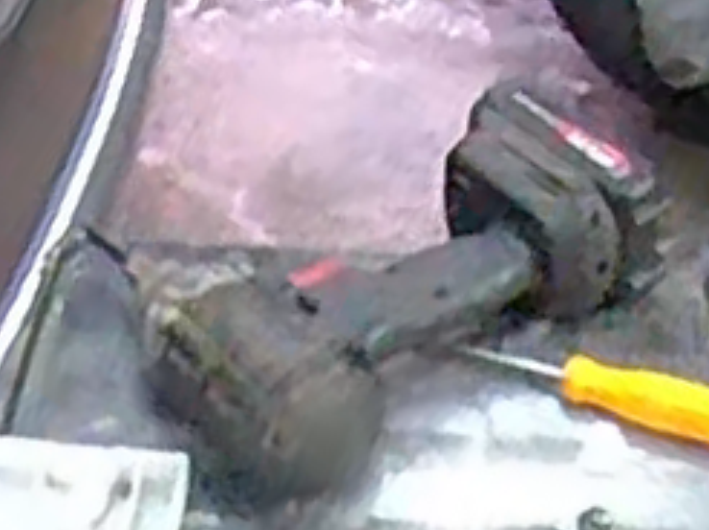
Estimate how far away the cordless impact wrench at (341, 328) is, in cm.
75.4
